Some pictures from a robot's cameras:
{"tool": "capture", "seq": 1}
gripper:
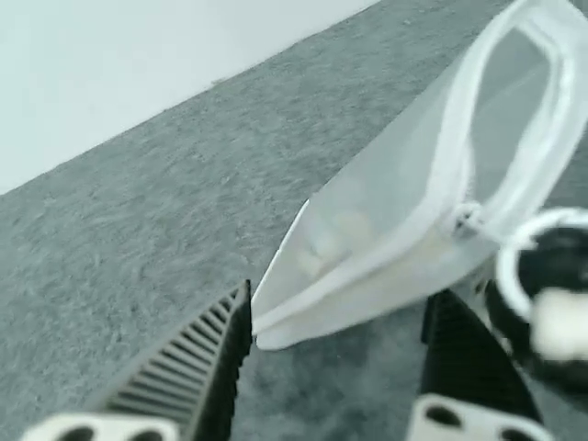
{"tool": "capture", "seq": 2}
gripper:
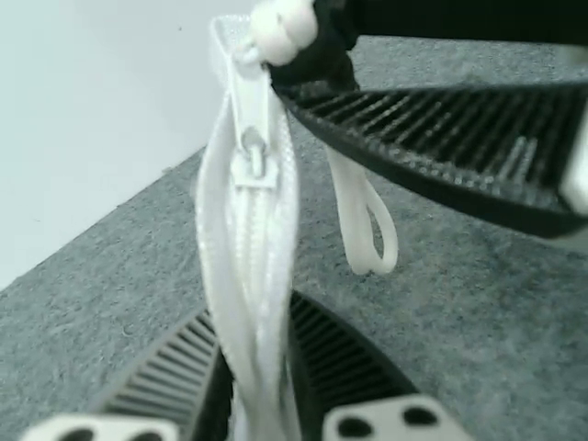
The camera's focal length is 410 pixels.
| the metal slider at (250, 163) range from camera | 3.9 inches. |
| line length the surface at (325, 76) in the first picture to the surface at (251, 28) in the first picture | 4.4 inches. |
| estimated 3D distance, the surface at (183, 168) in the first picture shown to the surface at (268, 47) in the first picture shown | 7.3 inches. |
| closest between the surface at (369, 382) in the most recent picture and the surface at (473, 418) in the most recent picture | The surface at (369, 382) in the most recent picture. |
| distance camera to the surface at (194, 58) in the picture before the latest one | 16.7 inches. |
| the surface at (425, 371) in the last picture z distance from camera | 8.9 inches. |
